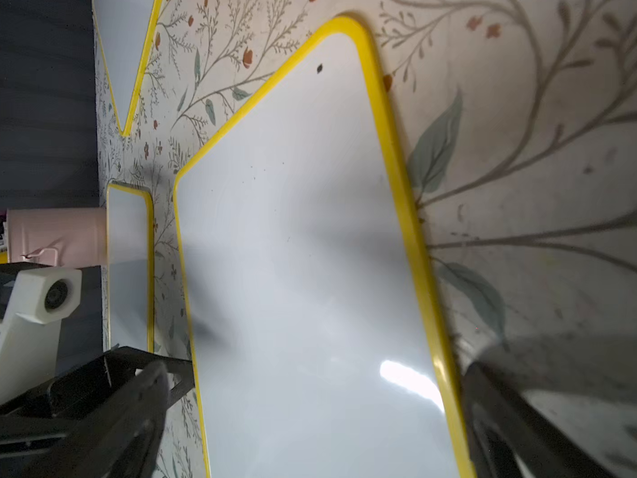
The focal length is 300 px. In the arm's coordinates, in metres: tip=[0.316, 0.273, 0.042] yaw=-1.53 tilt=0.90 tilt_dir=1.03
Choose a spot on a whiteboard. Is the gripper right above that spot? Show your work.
Whiteboard: pixel (323, 403)
Where the gripper would land: (382, 347)
Gap right in the image ~ -0.032 m
Gap up in the image ~ -0.036 m
Image right, in the arm's axes = (cos(yaw), sin(yaw)) = (cos(-1.53), sin(-1.53)) = (0.041, -0.999)
Image up, in the arm's axes = (-sin(yaw), cos(yaw)) = (0.999, 0.041)
Move = gap right * image right + gap up * image up = -0.032 * (0.041, -0.999) + (-0.036) * (0.999, 0.041) = (-0.037, 0.030) m
Goal = tip + move = (0.316, 0.273) + (-0.037, 0.030) = (0.279, 0.303) m
Distance to move = sqrt((-0.037)**2 + 0.030**2) = 0.048 m
Lined up (within 0.02 m)? 0.048 >= 0.02, so no
